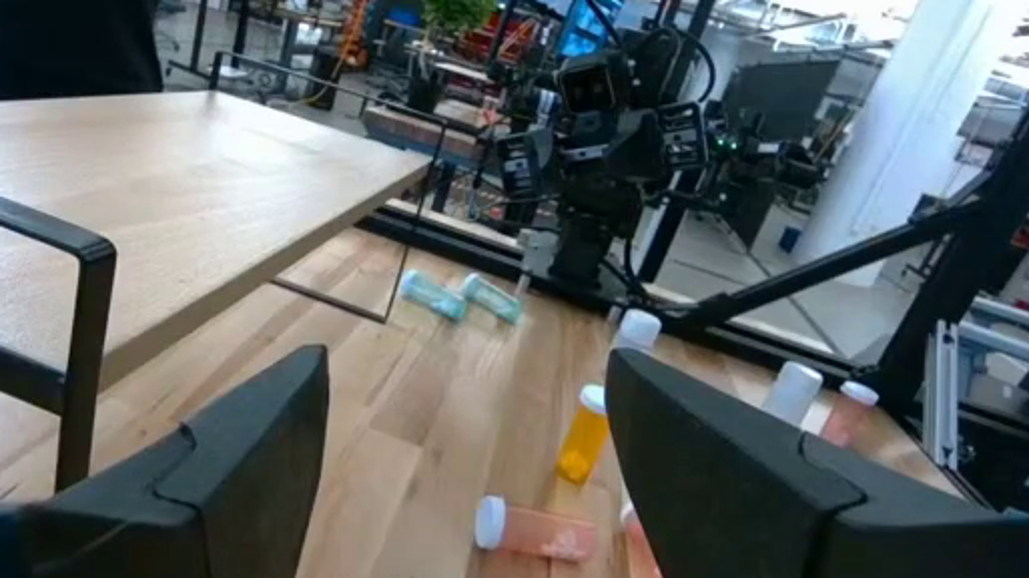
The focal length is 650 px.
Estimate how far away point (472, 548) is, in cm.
34.0
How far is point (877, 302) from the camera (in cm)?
347.1
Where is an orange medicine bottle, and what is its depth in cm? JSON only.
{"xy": [588, 428], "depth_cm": 41.4}
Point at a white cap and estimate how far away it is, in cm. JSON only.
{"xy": [490, 514], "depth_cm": 34.3}
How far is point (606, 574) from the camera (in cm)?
34.8
